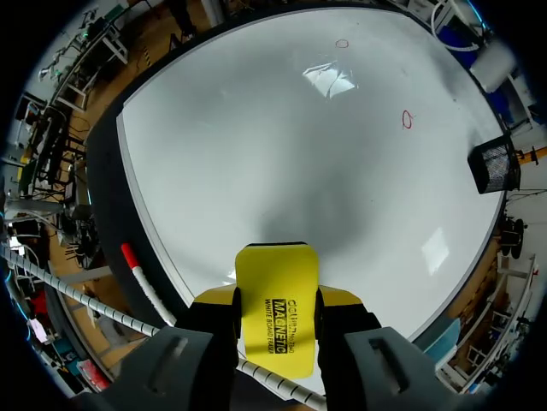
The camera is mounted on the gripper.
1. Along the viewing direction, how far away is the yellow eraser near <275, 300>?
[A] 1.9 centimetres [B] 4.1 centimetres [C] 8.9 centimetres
[C]
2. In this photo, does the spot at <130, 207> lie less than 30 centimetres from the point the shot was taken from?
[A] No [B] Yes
[B]
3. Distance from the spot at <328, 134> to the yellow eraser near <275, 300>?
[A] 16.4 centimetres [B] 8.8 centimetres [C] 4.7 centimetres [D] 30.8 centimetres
[A]
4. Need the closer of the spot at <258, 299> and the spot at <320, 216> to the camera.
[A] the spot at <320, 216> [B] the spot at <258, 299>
[B]
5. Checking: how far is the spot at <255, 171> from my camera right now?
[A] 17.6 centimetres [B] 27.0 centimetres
[A]
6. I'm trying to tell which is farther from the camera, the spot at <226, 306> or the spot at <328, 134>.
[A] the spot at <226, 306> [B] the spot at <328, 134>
[B]
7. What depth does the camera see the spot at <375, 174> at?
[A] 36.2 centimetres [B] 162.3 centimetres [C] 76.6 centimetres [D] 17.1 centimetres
[D]
